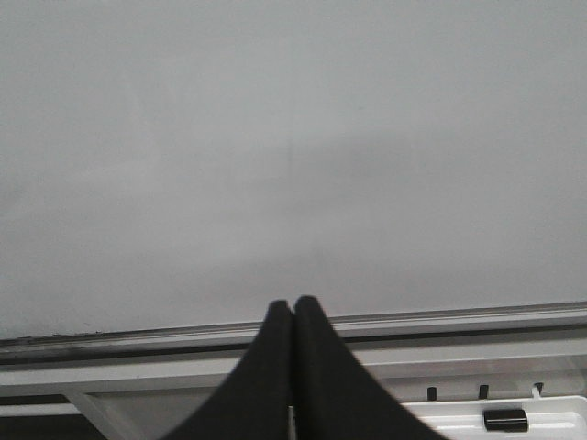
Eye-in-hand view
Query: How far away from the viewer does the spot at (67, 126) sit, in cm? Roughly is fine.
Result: Approx. 22 cm.
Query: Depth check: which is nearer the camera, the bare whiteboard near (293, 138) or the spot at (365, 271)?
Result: The bare whiteboard near (293, 138).
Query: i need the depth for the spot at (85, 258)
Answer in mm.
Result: Approx. 282 mm.
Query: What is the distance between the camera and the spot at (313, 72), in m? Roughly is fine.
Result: Approx. 0.20 m.
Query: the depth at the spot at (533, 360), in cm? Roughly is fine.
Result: Approx. 31 cm.
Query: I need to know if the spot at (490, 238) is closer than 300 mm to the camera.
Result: Yes.
